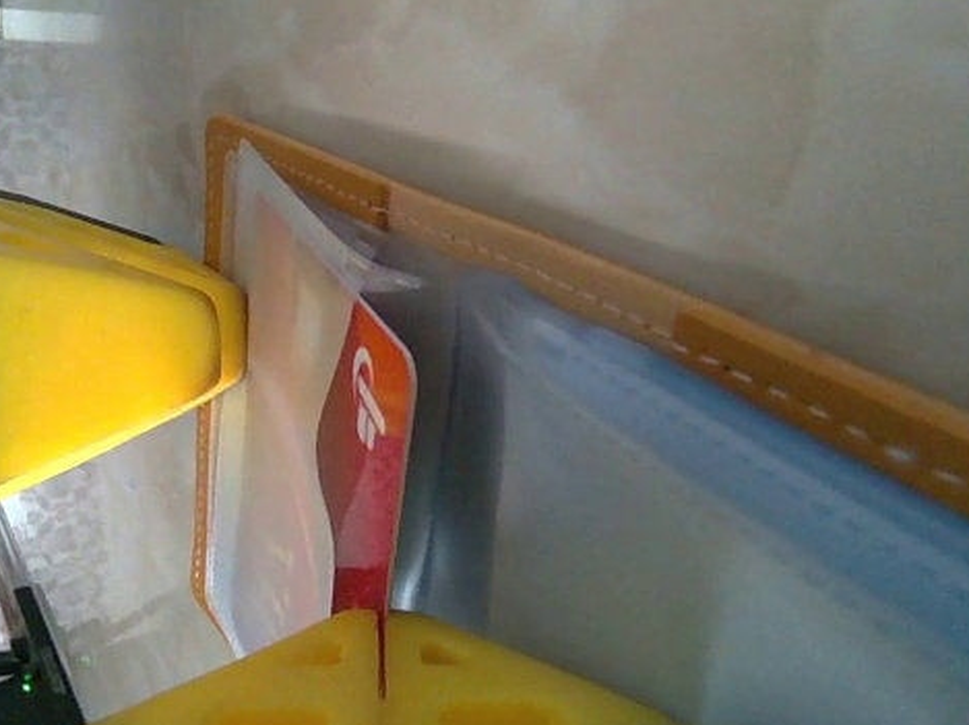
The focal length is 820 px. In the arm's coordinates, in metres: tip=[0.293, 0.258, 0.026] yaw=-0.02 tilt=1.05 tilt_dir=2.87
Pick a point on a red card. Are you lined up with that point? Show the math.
Red card: pixel (368, 447)
Going straight down, the gripper lands at: (473, 624)
Offset right in the picture ≈ -0.007 m
Offset up in the picture ≈ 0.023 m
Picture right, in the arm's axes = (cos(yaw), sin(yaw)) = (cos(-0.02), sin(-0.02)) = (1.000, -0.020)
Picture up, in the arm's axes = (-sin(yaw), cos(yaw)) = (0.020, 1.000)
Move = offset right · picture right + offset up · picture up = -0.007 · (1.000, -0.020) + 0.023 · (0.020, 1.000) = (-0.007, 0.023) m
Goal = tip + move = (0.293, 0.258) + (-0.007, 0.023) = (0.286, 0.281) m
Length of the move = √((-0.007)² + 0.023²) = 0.024 m
Lined up (within 0.02 m)? 0.024 ≥ 0.02, so no
